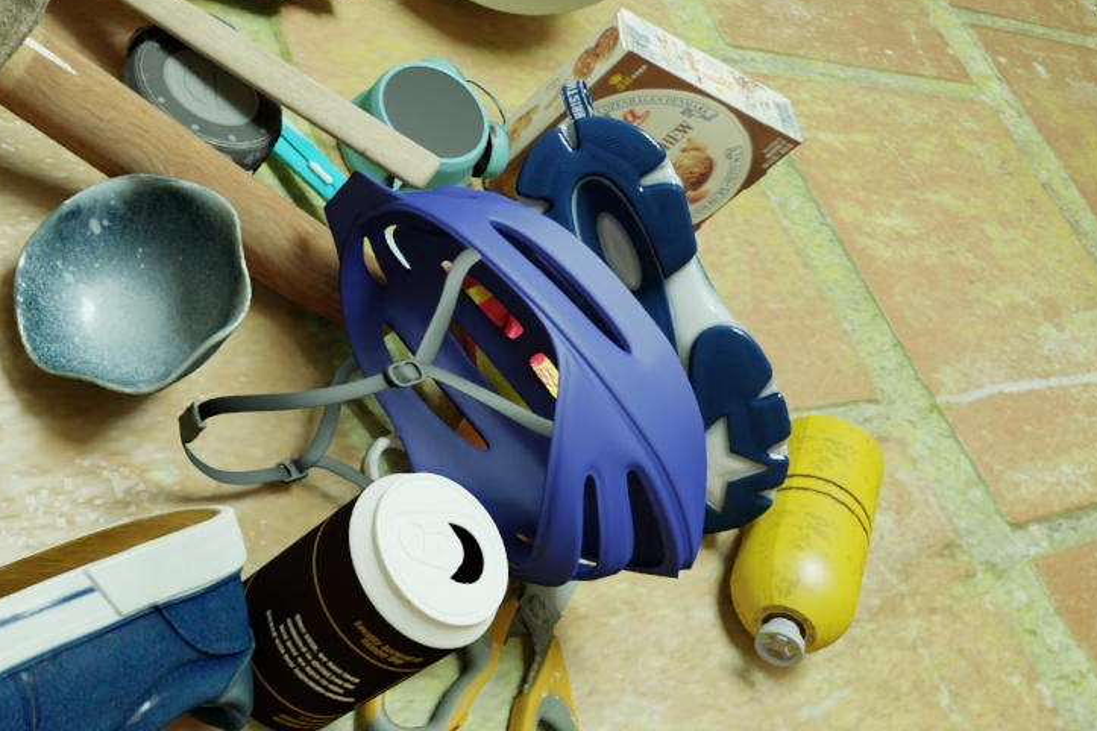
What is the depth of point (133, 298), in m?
0.615
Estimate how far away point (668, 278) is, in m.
0.759
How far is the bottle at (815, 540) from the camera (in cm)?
81.5
